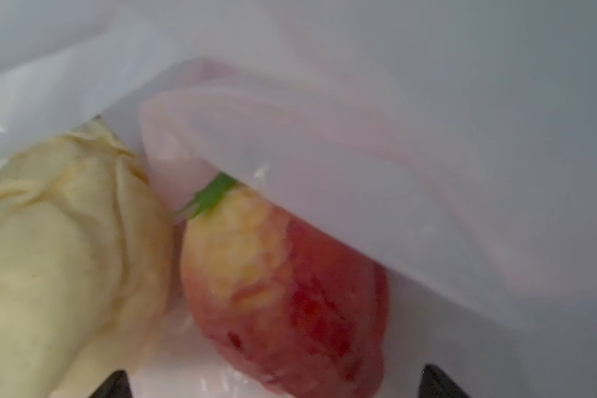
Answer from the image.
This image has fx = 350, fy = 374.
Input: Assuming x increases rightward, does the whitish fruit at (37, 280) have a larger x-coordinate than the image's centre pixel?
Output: No.
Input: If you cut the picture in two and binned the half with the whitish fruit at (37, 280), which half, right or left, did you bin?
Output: Left.
